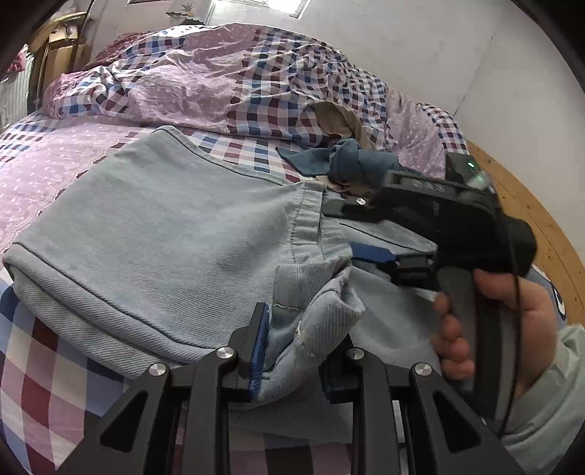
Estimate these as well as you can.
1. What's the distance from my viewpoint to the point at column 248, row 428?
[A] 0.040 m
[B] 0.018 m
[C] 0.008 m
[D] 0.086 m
D
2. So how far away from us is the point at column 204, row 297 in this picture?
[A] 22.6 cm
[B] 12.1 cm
B
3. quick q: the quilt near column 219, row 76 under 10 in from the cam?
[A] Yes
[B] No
B
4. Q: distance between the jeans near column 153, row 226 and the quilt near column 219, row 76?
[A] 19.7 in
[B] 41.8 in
A
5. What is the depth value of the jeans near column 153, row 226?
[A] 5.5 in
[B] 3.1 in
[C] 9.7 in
A
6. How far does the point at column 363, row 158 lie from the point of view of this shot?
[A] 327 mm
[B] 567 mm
A
